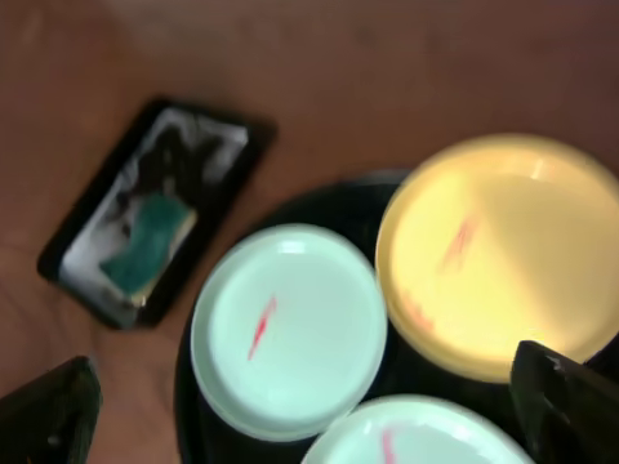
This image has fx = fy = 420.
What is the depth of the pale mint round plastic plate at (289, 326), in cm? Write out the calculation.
Physical size ≈ 18.4 cm
Opposite edges: (191, 333), (386, 333)
Size in the image = 386 − 191 = 195 px
Distance = focal length × physical size / size in the image = 420 × 18.4 / 195 = 39.6 cm
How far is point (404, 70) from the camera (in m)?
0.463
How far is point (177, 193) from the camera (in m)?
0.496
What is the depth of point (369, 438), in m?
0.319
